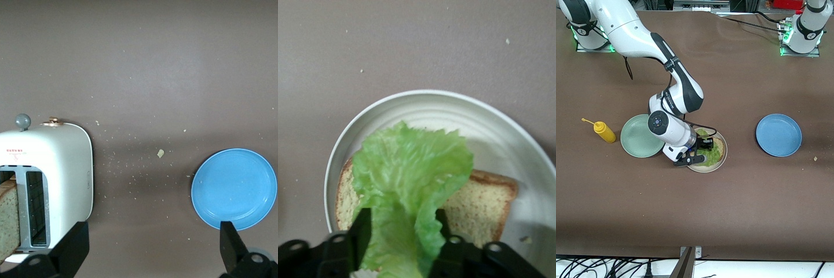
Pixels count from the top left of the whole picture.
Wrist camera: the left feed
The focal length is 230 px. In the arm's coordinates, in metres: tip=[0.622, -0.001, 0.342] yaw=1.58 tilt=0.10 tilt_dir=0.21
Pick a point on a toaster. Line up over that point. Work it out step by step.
Toaster: pixel (37, 185)
Going straight down, the gripper lands at: (161, 141)
Offset right in the picture ≈ -0.210 m
Offset up in the picture ≈ -0.047 m
Picture right, in the arm's axes = (cos(yaw), sin(yaw)) = (cos(1.58), sin(1.58)) = (-0.009, 1.000)
Picture up, in the arm's axes = (-sin(yaw), cos(yaw)) = (-1.000, -0.009)
Move = offset right × picture right + offset up × picture up = -0.210 × (-0.009, 1.000) + (-0.047) × (-1.000, -0.009) = (0.049, -0.210) m
Target = tip + move = (0.622, -0.001) + (0.049, -0.210) = (0.671, -0.211) m
Distance to move = √(0.049² + (-0.210)²) = 0.216 m
Lined up to begin with (within 0.02 m)? 0.216 ≥ 0.02, so no
